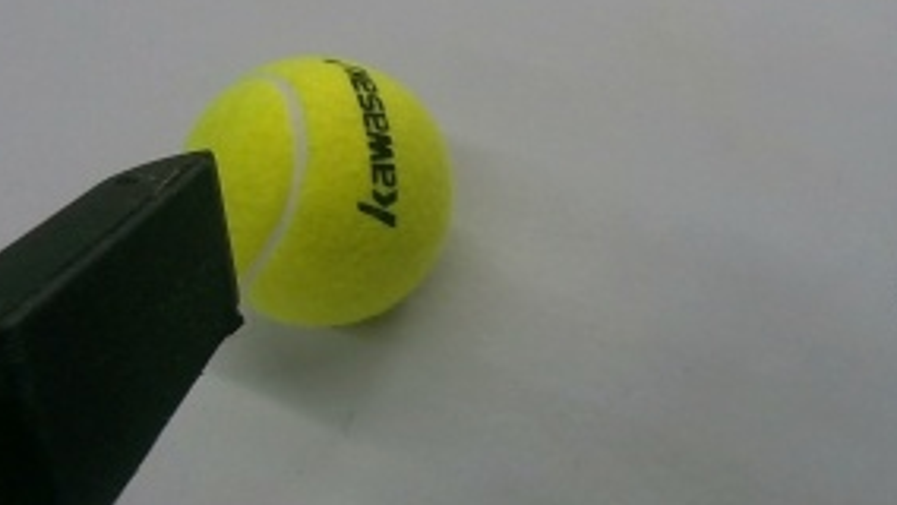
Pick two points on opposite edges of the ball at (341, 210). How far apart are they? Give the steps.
True size ≈ 6.3 cm
Endpoints: (286, 60), (379, 312)
Apparent size = √((379 - 286)² + (312 - 60)²) = 269 px
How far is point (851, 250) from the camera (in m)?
0.204
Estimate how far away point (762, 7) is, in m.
0.287
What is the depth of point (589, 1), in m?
0.289
